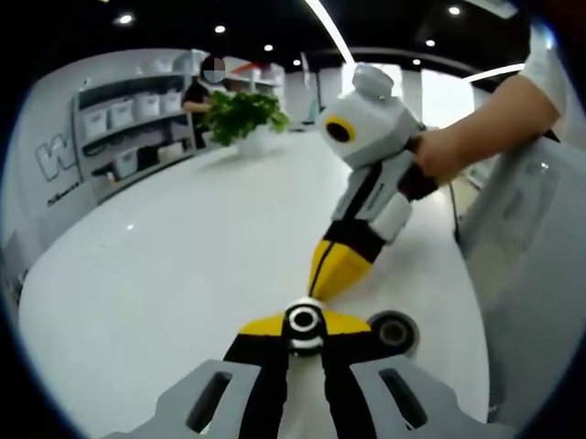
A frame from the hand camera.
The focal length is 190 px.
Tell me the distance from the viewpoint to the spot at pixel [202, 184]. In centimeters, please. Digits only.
48.9

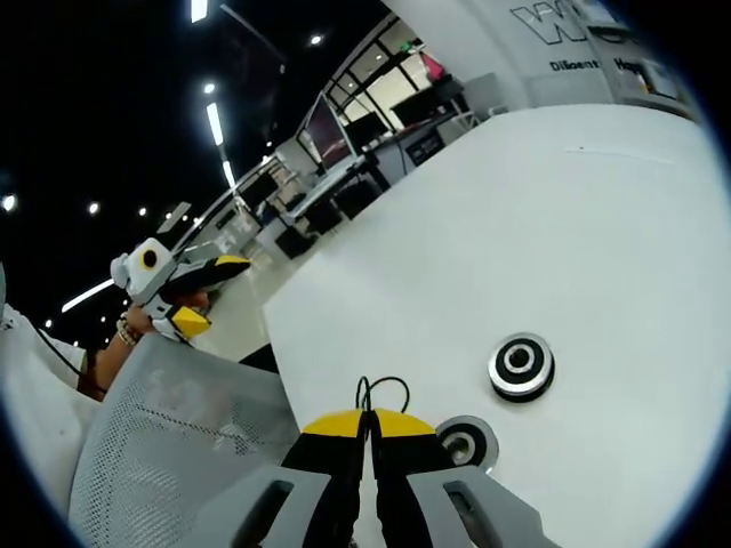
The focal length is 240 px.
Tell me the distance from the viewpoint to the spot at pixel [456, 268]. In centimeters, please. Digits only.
24.2

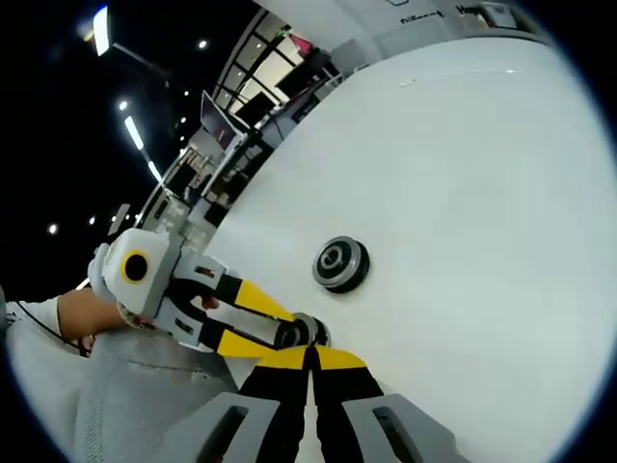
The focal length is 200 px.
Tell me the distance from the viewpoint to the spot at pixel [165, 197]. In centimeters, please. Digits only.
386.7

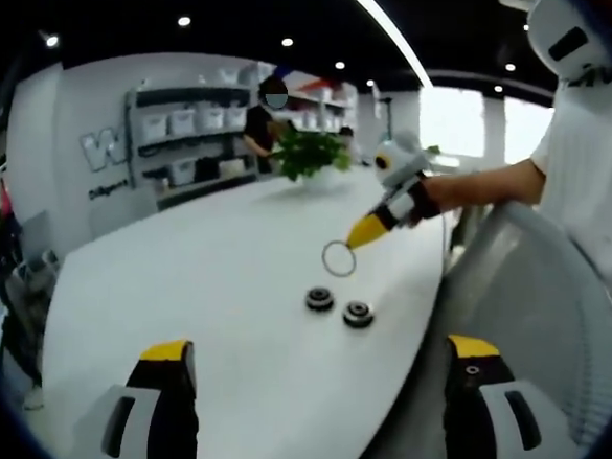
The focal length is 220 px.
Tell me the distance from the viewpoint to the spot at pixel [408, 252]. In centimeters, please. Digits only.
45.4

